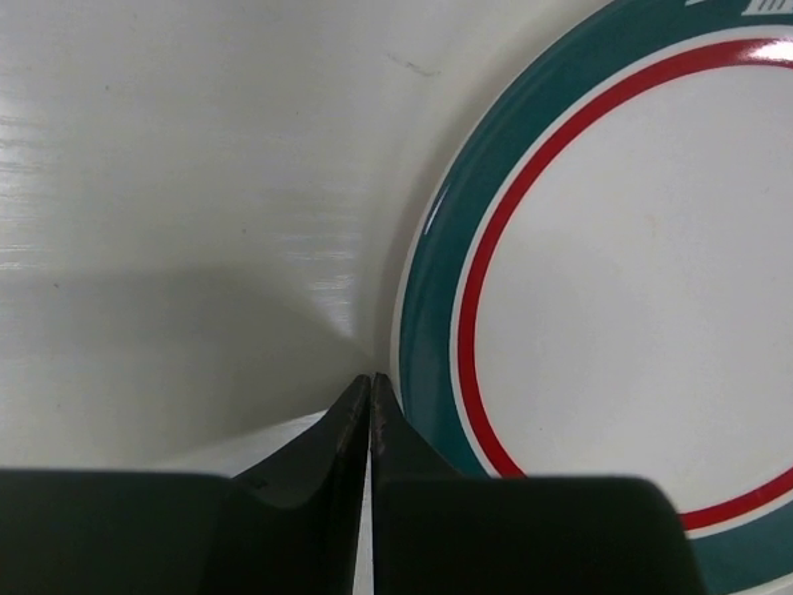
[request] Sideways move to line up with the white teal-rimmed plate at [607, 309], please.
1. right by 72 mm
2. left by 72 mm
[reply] 1.
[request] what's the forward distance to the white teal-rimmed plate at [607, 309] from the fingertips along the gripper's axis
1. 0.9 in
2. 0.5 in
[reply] 1.
